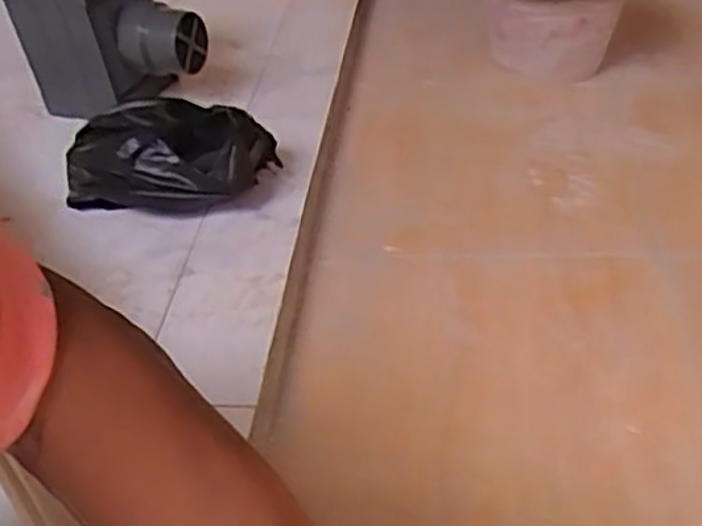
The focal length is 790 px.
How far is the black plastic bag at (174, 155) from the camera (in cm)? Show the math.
Edges: (66, 157), (281, 158)
Physical size ≈ 24.4 cm
Size in the image = √((281 − 66)² + (158 − 157)²) = 215 px
Distance = focal length × physical size ÷ size in the image = 790 × 24.4 ÷ 215 = 89.7 cm
